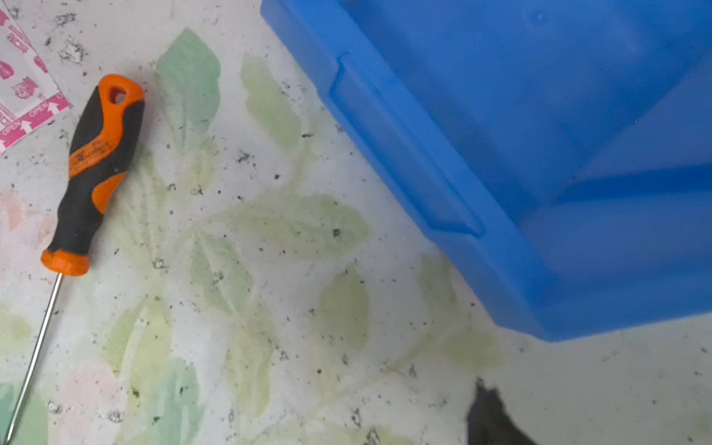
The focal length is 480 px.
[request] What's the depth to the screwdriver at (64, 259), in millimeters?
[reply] ~175 millimeters
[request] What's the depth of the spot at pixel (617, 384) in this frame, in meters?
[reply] ~0.254 meters
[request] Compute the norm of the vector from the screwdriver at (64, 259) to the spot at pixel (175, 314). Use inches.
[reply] ~2.1 inches
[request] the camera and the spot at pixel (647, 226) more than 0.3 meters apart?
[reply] no
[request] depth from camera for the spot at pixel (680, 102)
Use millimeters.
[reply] ~244 millimeters
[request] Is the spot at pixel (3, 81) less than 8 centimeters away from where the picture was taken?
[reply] no
